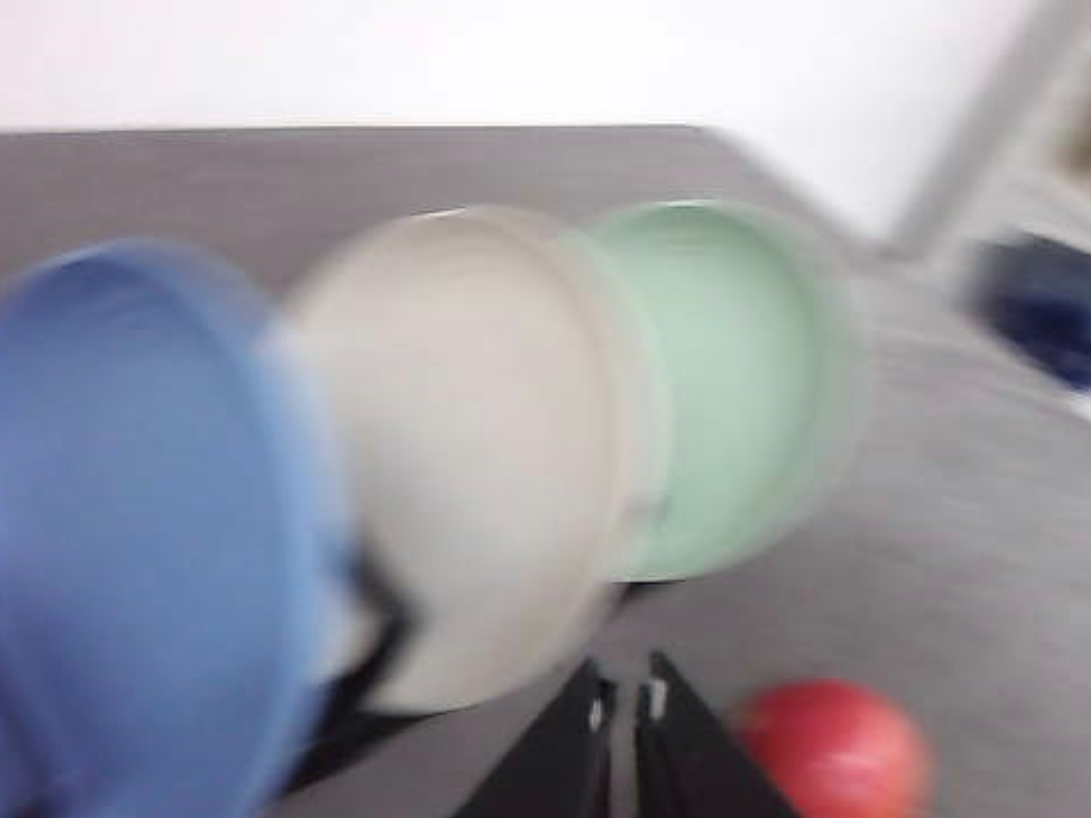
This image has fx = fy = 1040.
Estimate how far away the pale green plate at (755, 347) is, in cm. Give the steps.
Real size ≈ 18.8 cm
Edge pixels: (713, 201), (756, 552)
Size in the image = √((756 - 713)² + (552 - 201)²) = 354 px
Depth = focal length × real size / size in the image = 1040 × 18.8 / 354 = 55.2 cm
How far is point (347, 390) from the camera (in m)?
0.465
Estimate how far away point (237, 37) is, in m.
0.728
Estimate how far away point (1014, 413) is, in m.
0.899
